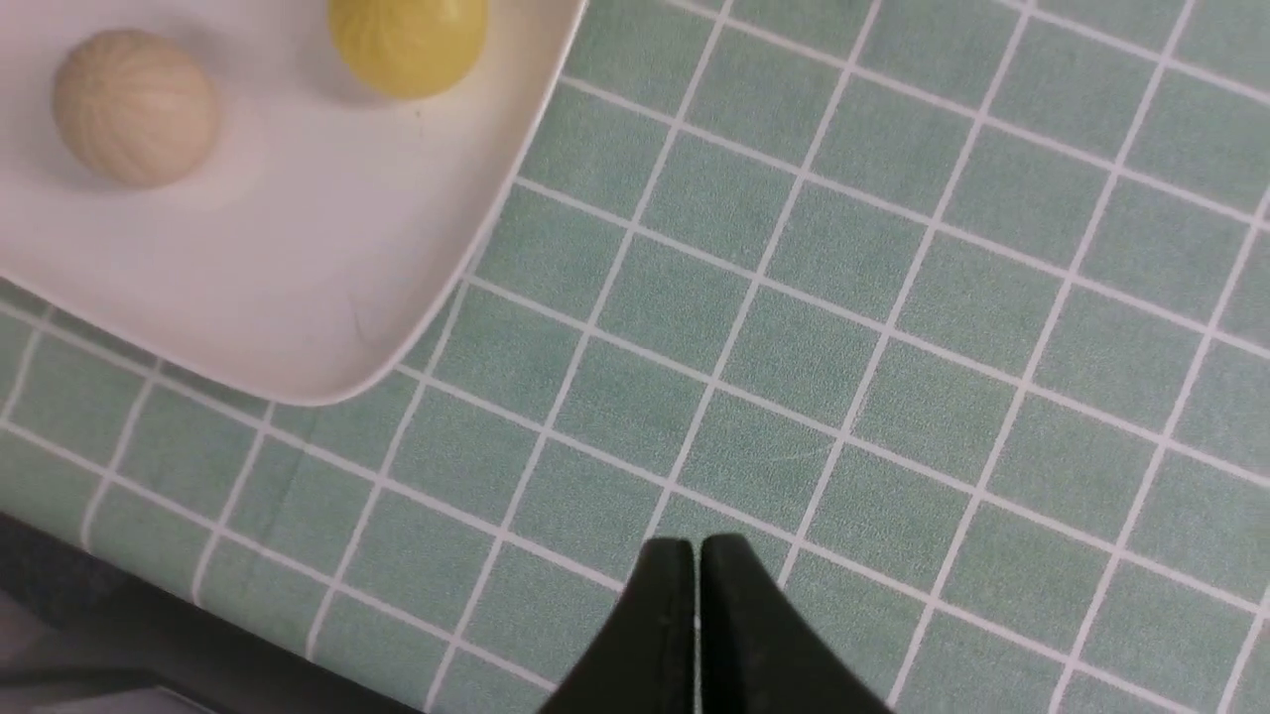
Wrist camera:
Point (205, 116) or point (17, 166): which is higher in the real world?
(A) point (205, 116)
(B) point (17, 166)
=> (A)
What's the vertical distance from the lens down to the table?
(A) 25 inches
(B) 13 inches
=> (B)
